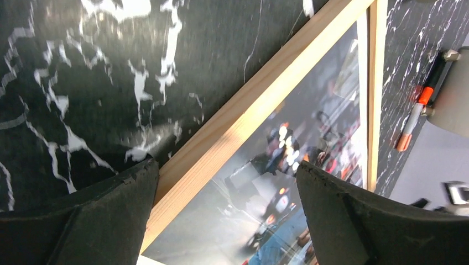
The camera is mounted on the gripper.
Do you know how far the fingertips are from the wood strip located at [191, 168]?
2.2 cm
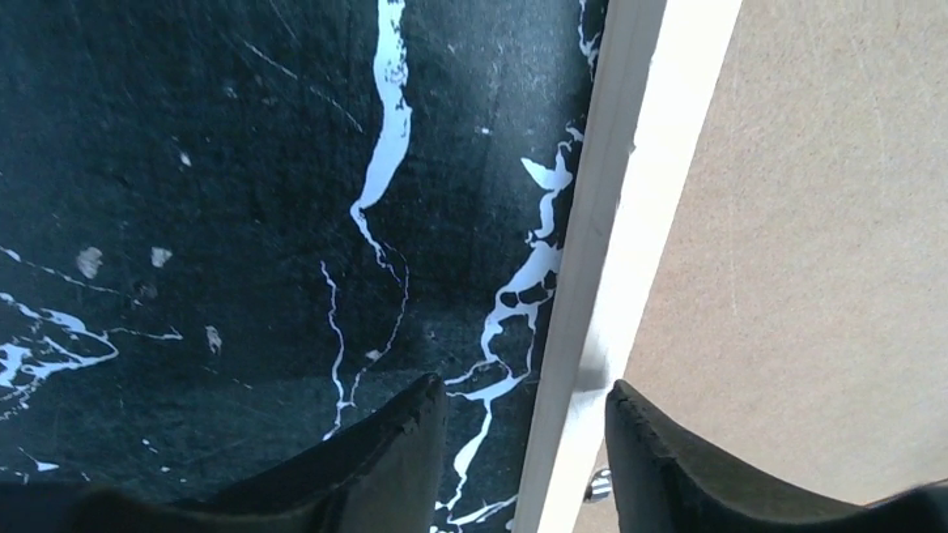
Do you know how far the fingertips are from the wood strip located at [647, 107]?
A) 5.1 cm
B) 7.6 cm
B
